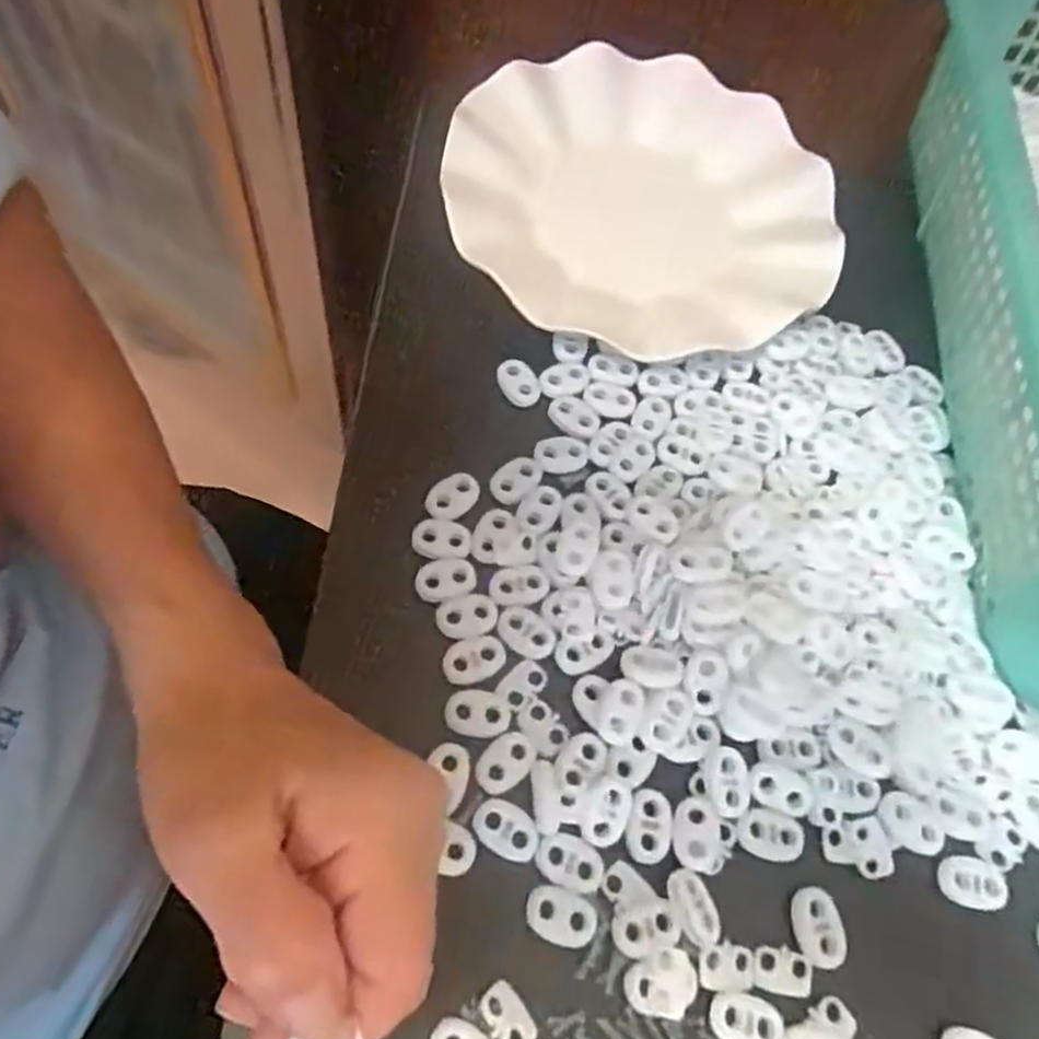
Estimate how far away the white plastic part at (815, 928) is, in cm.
26.0
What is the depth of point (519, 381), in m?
0.339
